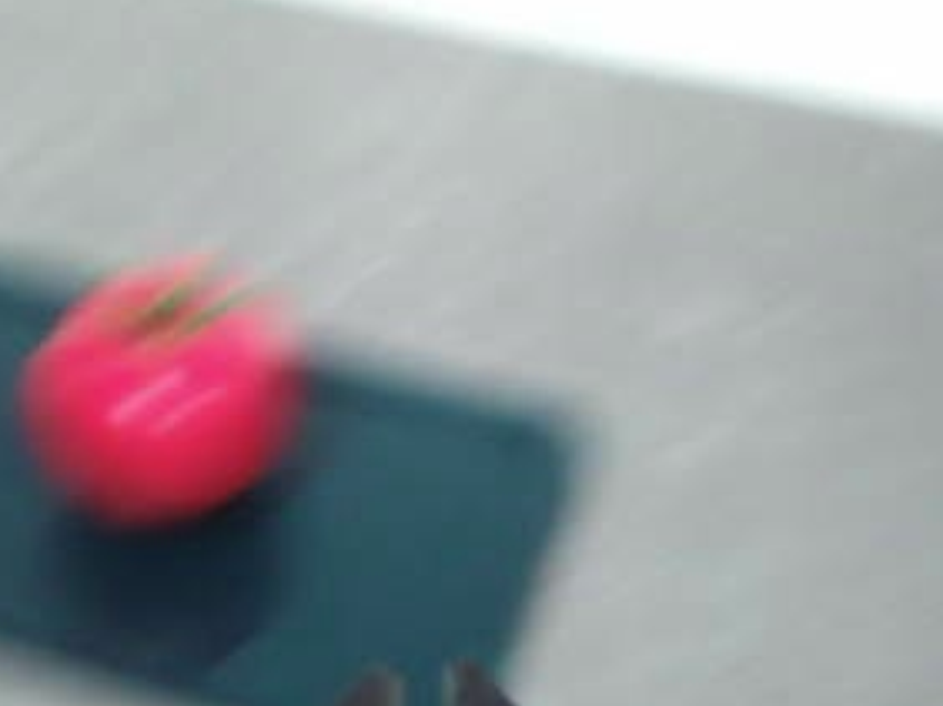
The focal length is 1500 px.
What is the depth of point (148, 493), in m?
0.468
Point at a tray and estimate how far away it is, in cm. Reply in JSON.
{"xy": [389, 530], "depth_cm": 49.7}
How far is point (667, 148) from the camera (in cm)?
68.3
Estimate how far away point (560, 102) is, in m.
0.707
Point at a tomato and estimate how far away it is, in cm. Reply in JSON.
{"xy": [155, 396], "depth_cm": 45.4}
